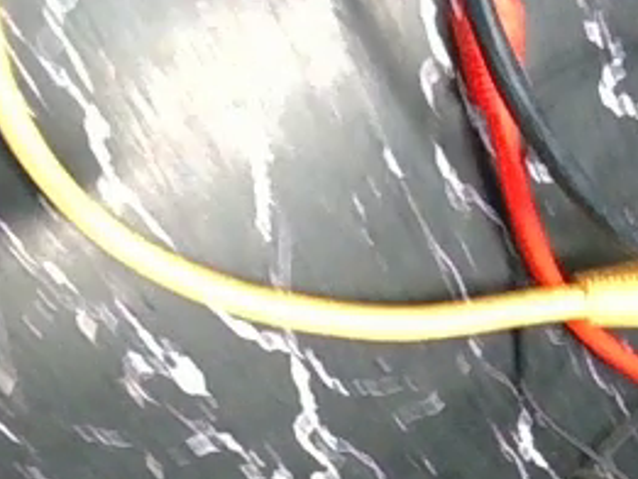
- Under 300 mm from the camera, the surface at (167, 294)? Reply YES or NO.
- YES
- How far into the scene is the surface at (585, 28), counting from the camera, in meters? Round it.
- Somewhere near 0.27 m.
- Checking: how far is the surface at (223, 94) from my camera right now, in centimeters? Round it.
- About 23 cm.
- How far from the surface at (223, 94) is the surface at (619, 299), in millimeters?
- Roughly 116 mm in a straight line.
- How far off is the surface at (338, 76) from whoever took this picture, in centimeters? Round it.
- The surface at (338, 76) sits about 24 cm away.
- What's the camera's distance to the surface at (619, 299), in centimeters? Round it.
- Its depth is about 27 cm.
